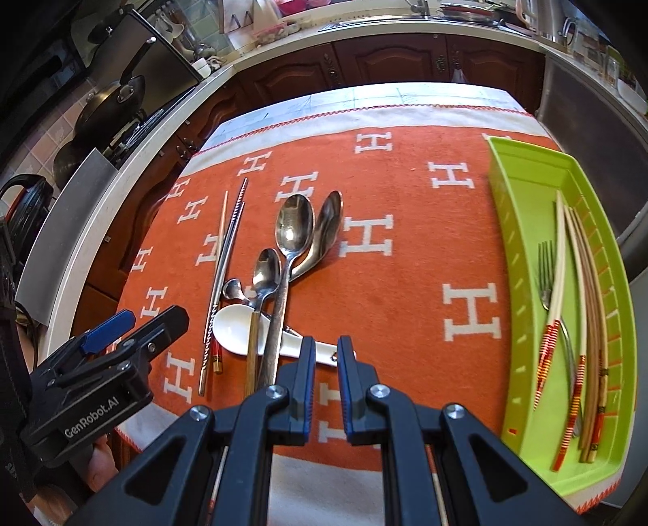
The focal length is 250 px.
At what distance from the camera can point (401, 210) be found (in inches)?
8.55

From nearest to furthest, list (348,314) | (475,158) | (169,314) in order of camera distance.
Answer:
(169,314)
(348,314)
(475,158)

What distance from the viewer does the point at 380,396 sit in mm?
76

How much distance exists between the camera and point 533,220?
170 mm

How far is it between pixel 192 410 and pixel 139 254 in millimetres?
381

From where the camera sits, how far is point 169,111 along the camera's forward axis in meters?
0.462

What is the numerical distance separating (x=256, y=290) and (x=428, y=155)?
0.237m

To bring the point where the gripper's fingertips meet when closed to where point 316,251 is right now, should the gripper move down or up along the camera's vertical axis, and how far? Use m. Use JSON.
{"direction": "up", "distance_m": 0.060}

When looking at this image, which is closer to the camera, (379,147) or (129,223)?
(379,147)

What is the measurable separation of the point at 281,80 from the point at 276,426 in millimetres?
945

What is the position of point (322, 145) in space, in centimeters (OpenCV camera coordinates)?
(-0.3, -18.1, 30.0)

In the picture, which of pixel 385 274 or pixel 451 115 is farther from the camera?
pixel 451 115

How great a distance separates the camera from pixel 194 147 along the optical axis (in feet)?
1.710

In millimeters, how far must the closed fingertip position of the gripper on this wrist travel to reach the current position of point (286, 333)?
64

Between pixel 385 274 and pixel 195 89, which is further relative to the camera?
pixel 195 89

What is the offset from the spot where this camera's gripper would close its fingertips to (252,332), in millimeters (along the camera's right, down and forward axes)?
(-57, 5, 54)

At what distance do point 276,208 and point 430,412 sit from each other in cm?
24.9

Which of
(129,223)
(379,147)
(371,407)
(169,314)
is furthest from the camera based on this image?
(129,223)

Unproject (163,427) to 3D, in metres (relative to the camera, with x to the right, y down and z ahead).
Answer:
(-0.168, 0.155, 0.181)

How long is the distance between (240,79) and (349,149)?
726 mm

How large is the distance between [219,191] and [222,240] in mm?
107

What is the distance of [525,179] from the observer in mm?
187

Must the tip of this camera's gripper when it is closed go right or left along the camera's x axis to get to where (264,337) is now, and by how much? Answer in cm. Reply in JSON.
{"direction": "left", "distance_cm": 4.9}

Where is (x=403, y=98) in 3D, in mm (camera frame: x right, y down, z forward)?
(134, -306, 323)

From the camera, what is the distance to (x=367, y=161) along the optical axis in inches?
10.27

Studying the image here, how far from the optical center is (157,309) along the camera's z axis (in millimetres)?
254

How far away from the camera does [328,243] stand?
20.2 cm
